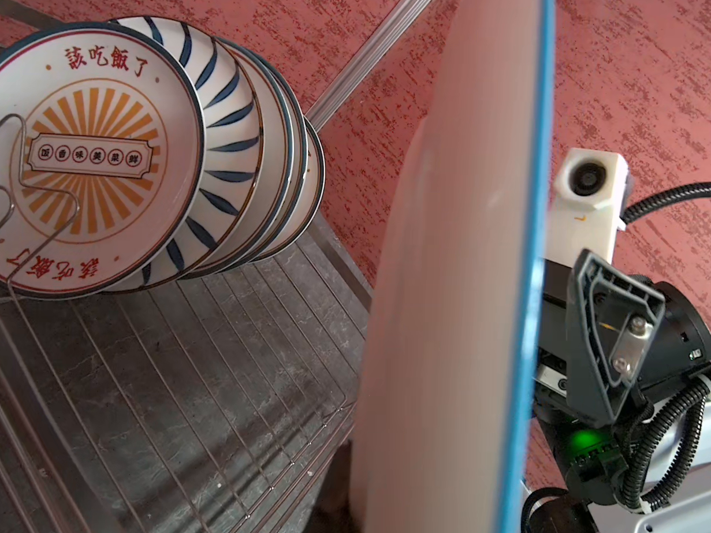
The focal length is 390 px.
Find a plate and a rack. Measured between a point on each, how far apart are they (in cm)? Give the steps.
Plate: at (106, 153), depth ≈ 27.1 cm
Rack: at (129, 458), depth ≈ 26.2 cm
Gap in the image plane ≈ 19.6 cm
Depth gap = 27.1 - 26.2 = 0.9 cm
Distance = √(gap in the image plane² + depth gap²) = √(19.6² + 0.9²) = 19.6 cm
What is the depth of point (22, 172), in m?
0.270
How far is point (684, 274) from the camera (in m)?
0.639
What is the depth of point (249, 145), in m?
0.294
